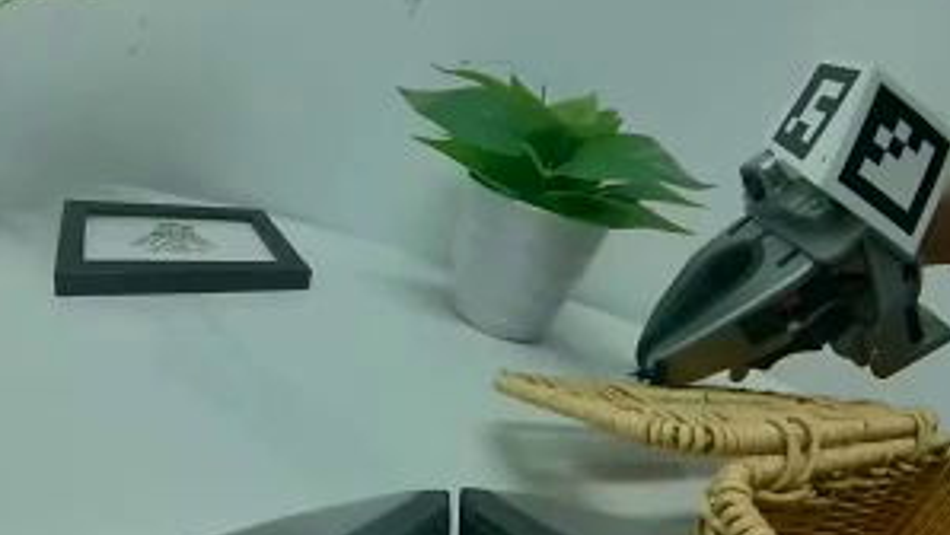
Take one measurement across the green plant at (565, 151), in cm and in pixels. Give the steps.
Actual size ≈ 18.1 cm
Endpoints: (404, 98), (679, 190)
Size in the image = sqrt((679 - 404)^2 + (190 - 98)^2) = 290 px
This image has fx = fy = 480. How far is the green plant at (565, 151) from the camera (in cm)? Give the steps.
Depth = focal length * actual size / size in the image = 480 * 18.1 / 290 = 30.0 cm
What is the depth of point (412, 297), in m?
0.37
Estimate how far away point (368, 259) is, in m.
0.41
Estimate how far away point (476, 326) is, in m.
0.35
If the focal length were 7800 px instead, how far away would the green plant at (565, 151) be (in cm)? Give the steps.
Depth = focal length * actual size / size in the image = 7800 * 18.1 / 290 = 486.8 cm
